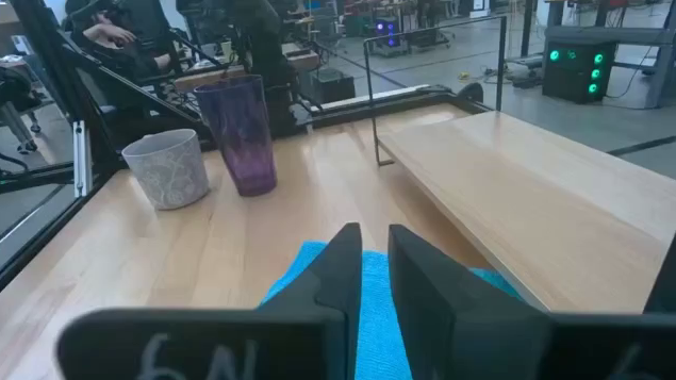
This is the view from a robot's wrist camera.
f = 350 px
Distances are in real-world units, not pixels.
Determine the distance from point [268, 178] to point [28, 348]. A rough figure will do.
31 centimeters.
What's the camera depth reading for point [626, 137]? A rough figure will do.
221 centimeters.
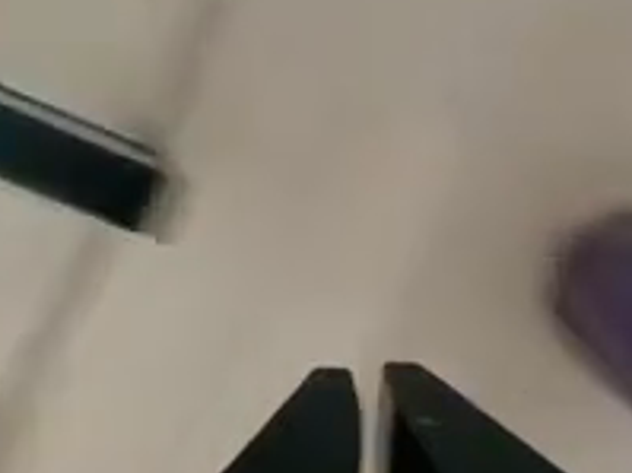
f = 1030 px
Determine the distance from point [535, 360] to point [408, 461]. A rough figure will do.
31 centimeters.
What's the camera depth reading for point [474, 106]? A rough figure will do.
36 centimeters.
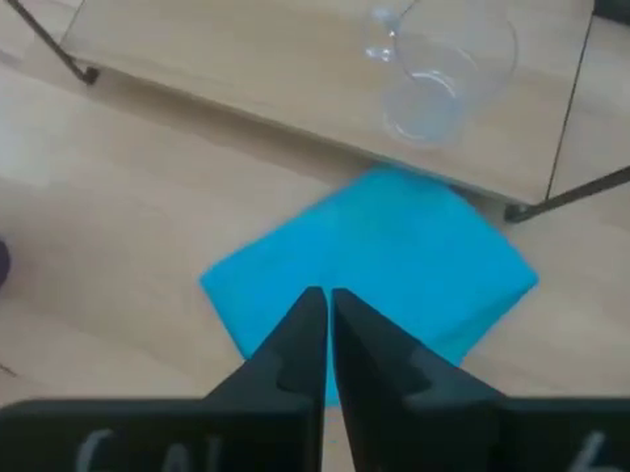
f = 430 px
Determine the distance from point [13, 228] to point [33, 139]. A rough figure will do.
8 centimeters.
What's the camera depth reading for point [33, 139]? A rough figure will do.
37 centimeters.
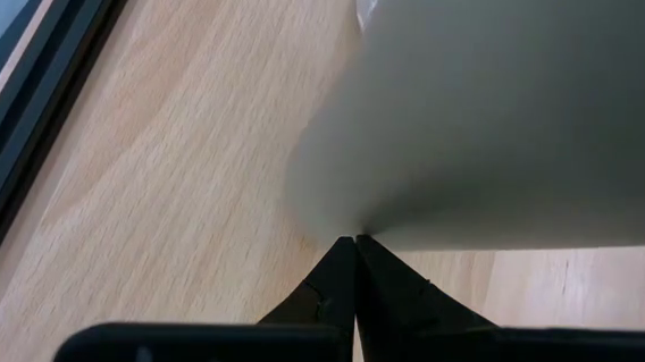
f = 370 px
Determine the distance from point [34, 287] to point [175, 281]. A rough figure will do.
5 centimeters.
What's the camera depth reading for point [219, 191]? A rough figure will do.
16 centimeters.
